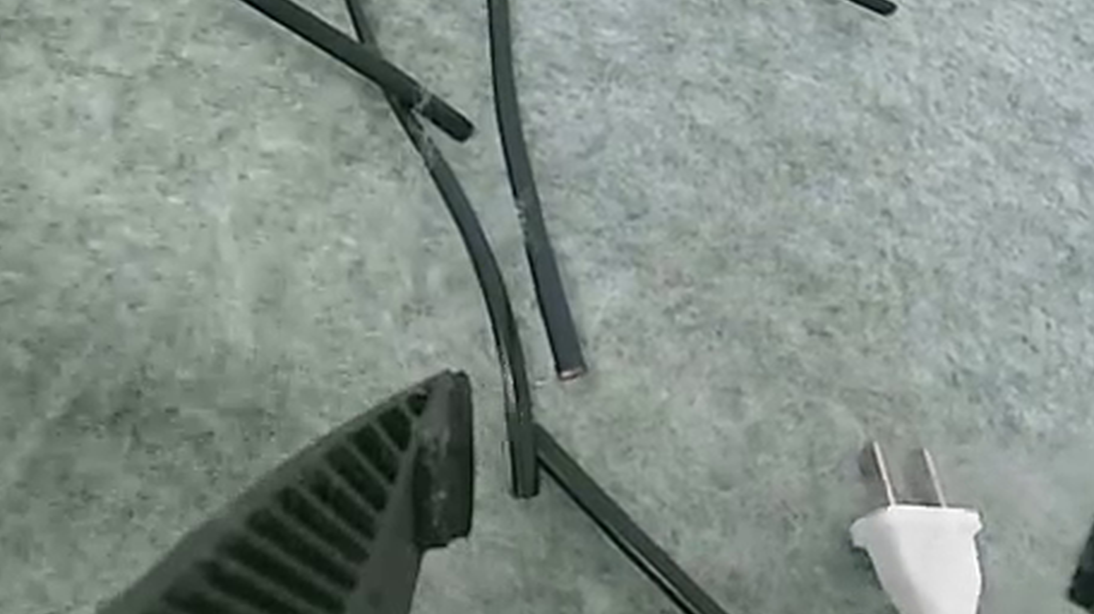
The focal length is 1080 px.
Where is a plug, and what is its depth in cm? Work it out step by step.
Pixel: (922, 552)
Edge pixels: (893, 602), (978, 558)
Span in pixels = √((978 − 893)² + (602 − 558)²) = 96 px
Physical span ≈ 1.7 cm
Distance = focal length × physical span ÷ span in pixels = 1080 × 1.7 ÷ 96 = 19.1 cm
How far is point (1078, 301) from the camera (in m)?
0.254
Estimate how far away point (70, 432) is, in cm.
17.8
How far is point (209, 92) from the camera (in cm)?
22.2
